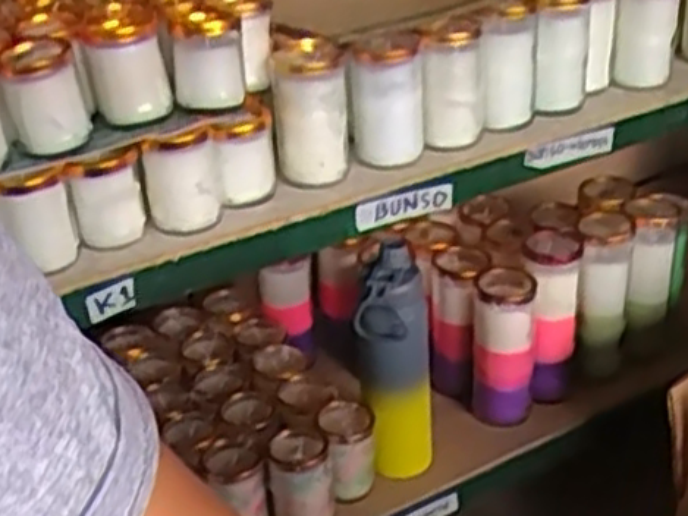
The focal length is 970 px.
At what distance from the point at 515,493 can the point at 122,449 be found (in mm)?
1160

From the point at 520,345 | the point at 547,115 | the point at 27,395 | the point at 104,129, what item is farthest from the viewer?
the point at 520,345

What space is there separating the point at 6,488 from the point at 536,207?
46.75 inches

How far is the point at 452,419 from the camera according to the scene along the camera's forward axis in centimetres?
126.2

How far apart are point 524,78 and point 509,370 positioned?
0.381m

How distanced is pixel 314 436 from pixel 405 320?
16.2 cm

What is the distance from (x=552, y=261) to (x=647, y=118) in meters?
0.229

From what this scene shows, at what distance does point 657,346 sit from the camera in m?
1.273

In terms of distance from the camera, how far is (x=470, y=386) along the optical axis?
123.3 centimetres

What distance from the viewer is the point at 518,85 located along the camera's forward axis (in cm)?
97.8

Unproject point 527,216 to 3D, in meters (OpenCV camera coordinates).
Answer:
(0.261, -0.060, 1.387)

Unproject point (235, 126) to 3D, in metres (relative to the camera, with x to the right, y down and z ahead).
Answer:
(-0.094, -0.113, 0.829)

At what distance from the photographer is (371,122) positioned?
2.975 feet

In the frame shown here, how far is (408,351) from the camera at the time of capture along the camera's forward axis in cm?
104.7

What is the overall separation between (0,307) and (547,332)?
3.266 ft

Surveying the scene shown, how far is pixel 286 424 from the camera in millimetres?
1080

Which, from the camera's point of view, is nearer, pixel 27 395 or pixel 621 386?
pixel 27 395

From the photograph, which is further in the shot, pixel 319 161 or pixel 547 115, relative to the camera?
pixel 547 115

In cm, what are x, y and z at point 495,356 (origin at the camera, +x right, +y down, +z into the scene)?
(18.1, 11.9, 116.5)

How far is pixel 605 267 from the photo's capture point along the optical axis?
1.213m

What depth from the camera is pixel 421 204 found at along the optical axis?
0.919 m

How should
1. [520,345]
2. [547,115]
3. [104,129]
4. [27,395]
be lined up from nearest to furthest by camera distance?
[27,395] < [104,129] < [547,115] < [520,345]
